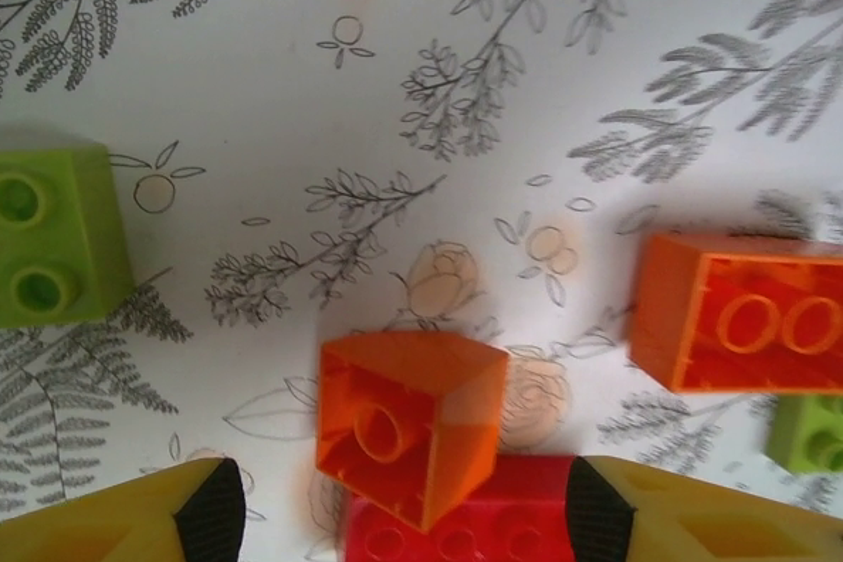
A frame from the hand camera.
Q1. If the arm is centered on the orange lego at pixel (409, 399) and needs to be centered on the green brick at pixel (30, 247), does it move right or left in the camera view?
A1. left

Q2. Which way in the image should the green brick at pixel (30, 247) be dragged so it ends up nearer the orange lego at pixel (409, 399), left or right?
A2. right

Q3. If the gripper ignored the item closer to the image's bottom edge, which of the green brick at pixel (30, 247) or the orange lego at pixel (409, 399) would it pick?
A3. the green brick

